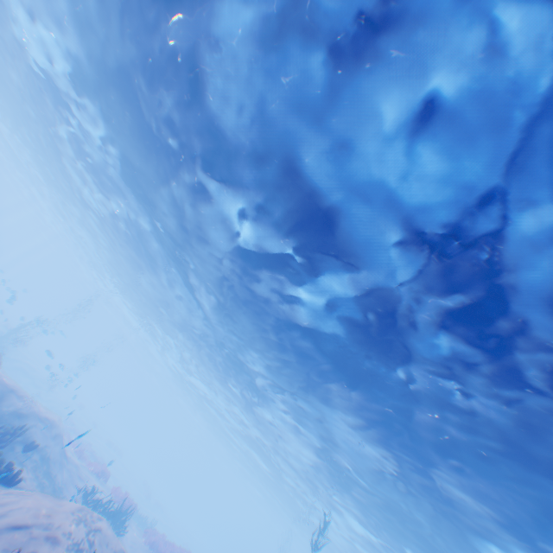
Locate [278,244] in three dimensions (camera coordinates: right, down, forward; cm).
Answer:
(9, -131, 1116)

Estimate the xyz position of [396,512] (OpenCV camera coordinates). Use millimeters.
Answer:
(7439, 14690, 17188)

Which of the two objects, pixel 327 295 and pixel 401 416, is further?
pixel 401 416

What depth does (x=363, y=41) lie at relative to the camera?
19.2 feet

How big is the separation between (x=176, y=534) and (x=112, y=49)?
5378 cm

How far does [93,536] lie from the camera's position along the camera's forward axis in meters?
7.59

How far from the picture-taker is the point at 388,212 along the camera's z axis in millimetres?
7422

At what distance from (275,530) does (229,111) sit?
102290 mm

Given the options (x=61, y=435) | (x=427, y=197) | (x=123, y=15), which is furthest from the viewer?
(x=61, y=435)

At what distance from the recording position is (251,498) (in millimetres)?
73562

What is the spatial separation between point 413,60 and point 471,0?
42.3 inches

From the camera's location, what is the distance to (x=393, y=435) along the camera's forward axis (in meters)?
12.9

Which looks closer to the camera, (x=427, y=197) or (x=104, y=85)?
(x=427, y=197)

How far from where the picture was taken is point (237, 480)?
74312mm

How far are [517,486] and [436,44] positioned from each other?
526 inches

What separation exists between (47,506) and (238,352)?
45.5 ft

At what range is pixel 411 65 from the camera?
552cm

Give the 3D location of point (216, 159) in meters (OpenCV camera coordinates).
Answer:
(-2.38, -4.64, 10.97)

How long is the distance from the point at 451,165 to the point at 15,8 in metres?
24.6

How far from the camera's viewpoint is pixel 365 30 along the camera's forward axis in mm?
5723

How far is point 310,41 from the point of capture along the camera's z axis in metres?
6.51

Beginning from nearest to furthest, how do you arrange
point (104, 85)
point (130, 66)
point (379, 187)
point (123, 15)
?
1. point (379, 187)
2. point (123, 15)
3. point (130, 66)
4. point (104, 85)

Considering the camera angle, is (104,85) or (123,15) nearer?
(123,15)
